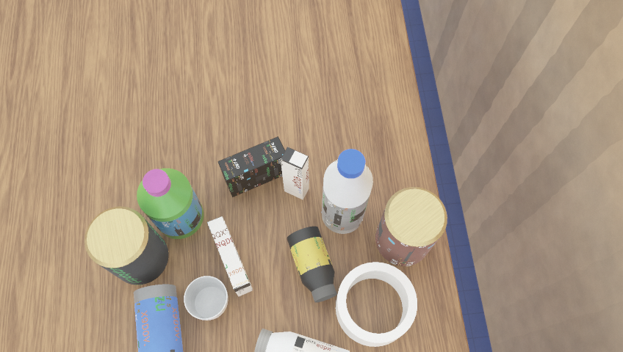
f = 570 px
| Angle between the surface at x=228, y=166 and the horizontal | 0° |
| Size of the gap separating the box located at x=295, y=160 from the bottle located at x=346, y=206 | 29 millimetres |
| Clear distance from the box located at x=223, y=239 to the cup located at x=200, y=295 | 9 millimetres |
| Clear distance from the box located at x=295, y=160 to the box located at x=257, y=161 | 10 millimetres |
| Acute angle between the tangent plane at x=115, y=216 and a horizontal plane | 0° |
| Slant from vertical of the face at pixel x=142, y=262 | 0° |
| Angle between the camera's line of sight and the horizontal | 68° |
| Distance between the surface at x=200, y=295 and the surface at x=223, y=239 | 85 millimetres |
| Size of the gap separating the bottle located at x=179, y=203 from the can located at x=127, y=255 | 5 millimetres |
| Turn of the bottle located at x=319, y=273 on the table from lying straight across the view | 71° |
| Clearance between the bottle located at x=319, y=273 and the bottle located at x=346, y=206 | 15 millimetres |
